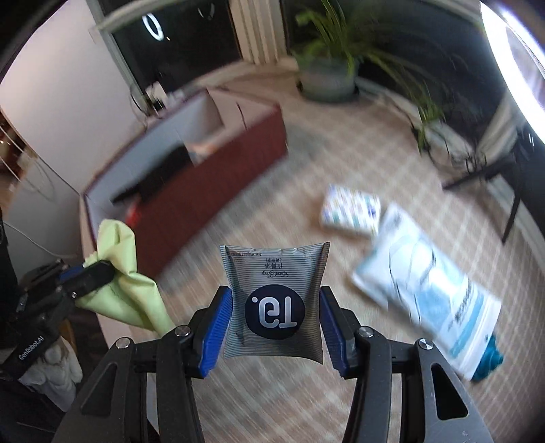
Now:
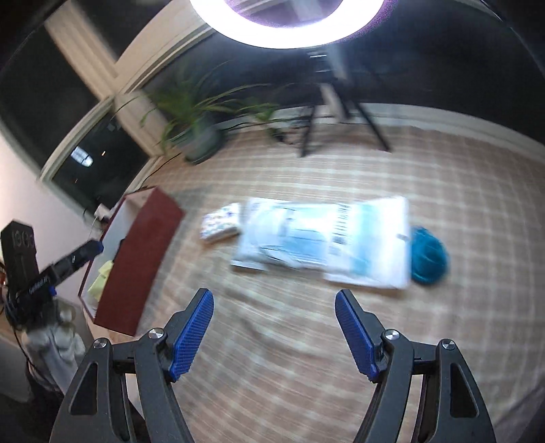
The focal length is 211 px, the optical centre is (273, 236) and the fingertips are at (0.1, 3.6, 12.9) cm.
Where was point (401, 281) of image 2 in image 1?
[470, 375]
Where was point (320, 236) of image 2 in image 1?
[448, 305]
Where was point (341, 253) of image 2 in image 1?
[452, 330]
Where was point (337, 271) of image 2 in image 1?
[442, 345]
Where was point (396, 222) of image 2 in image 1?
[489, 324]
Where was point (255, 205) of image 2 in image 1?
[398, 219]
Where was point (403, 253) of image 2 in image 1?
[481, 353]
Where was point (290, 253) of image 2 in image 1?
[417, 304]
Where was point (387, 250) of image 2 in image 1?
[475, 345]
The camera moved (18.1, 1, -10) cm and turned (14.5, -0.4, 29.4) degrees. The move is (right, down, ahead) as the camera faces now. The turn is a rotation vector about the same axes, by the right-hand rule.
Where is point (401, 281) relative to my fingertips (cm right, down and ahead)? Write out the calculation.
Match in image 1: (470, 375)
Lens distortion: too large to triangulate
Estimated depth: about 20.2 cm
Right of the camera: about 14.4 cm
Down from the camera: about 5.0 cm
From the fingertips = (right, down, depth) - fingertips = (14.4, 5.0, 20.2) - (0.1, 3.6, 12.9) = (14.3, 1.4, 7.3) cm
Would closing now pinch that exact spot? no
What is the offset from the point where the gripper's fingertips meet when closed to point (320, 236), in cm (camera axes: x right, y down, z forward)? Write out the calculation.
Match in image 1: (448, 305)
Lens distortion: too large to triangulate
Estimated depth: about 27.0 cm
Right of the camera = (x - centre x) * depth / focal length = (320 - 273) * 27.0 / 211 = 6.0 cm
Down from the camera = (y - centre y) * depth / focal length = (236 - 236) * 27.0 / 211 = 0.0 cm
From the fingertips = (right, down, depth) - fingertips = (6.0, 0.0, 27.0) - (0.1, 3.6, 12.9) = (5.9, -3.6, 14.1) cm
Would closing now pinch that exact spot? no
